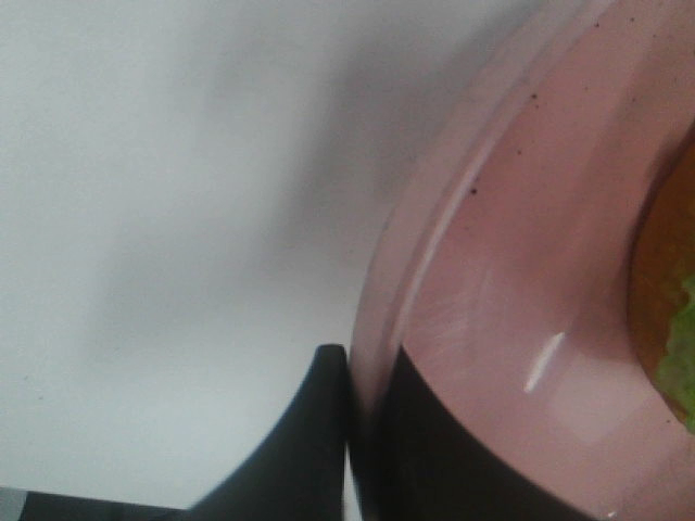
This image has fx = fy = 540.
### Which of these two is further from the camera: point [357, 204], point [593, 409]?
point [357, 204]

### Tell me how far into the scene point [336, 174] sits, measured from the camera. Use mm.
180

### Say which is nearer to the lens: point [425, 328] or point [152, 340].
point [425, 328]

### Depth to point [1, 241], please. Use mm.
155

